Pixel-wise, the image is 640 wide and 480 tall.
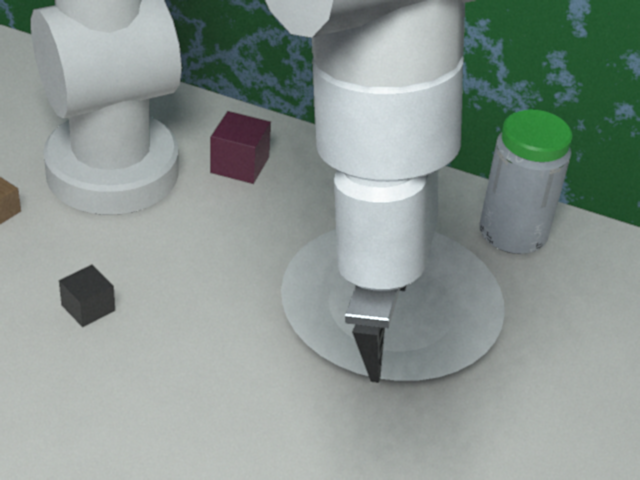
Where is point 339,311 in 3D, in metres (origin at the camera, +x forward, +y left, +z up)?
(1.006, -0.017, -0.061)

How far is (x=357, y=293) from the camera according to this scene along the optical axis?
60.4 cm

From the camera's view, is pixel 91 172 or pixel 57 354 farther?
pixel 91 172

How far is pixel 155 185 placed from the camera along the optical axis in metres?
1.079

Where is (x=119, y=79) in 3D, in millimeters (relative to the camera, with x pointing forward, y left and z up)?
(1000, 169, 135)

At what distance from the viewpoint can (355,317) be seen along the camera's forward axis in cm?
59.0

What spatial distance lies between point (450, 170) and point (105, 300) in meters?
0.379

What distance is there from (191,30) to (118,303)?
72.9cm

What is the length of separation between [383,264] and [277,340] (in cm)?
40.3

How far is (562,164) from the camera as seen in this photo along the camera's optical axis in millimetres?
1017

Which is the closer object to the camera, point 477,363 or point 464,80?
point 477,363

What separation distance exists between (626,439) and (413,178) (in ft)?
1.459

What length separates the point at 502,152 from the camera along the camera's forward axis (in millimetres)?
1023

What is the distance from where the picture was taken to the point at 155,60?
1008 mm

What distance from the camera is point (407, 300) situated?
1.021 m

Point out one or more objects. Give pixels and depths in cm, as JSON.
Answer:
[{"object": "jar", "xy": [525, 181], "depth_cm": 101.9}]

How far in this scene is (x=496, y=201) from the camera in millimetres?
1051

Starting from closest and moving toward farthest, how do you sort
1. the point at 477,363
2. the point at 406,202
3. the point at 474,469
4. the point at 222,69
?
1. the point at 406,202
2. the point at 474,469
3. the point at 477,363
4. the point at 222,69
